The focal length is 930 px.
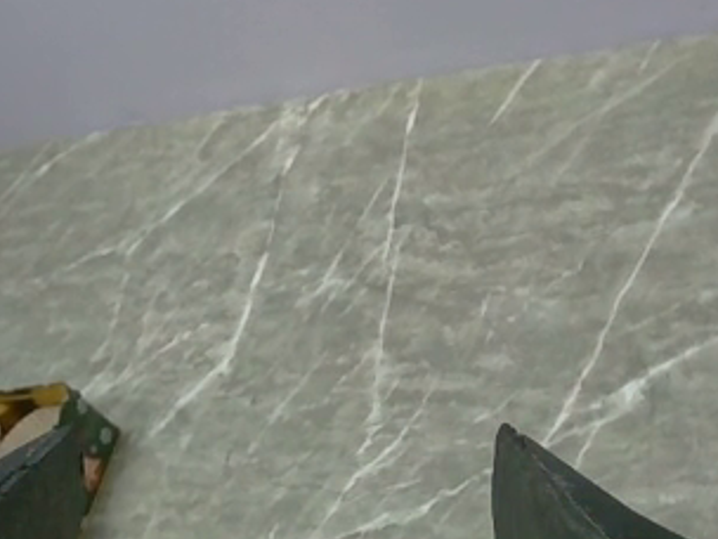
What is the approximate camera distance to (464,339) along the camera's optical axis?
53.1 cm

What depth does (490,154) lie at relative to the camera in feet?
2.044

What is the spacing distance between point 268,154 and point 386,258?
183 millimetres

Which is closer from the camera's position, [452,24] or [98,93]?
[452,24]

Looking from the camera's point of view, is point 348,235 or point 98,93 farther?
point 98,93

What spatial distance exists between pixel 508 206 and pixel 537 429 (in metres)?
0.164

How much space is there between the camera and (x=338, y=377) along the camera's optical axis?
0.554 m

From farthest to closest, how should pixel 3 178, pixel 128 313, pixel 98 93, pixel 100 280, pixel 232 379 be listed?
pixel 3 178, pixel 98 93, pixel 100 280, pixel 128 313, pixel 232 379

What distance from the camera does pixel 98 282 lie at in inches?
28.75

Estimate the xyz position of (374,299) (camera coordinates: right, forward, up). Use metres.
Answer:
(0.009, 0.583, -0.019)

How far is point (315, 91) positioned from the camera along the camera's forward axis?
0.767 m

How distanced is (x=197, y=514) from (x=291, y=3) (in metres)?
0.385

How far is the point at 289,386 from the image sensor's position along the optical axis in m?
0.566

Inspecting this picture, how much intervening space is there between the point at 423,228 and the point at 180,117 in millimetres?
332

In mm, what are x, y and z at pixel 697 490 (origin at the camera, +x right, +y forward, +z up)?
(151, 416, -99)

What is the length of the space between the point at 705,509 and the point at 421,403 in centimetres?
16.1

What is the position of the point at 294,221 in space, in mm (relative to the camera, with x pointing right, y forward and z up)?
(-47, 669, 34)

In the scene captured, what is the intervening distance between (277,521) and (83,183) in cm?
45.6

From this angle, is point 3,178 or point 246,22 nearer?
point 246,22

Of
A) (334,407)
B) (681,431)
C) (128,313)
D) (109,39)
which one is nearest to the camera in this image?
(681,431)

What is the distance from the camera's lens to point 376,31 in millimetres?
701

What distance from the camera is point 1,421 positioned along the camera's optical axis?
643 mm

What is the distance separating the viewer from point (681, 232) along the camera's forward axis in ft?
1.686
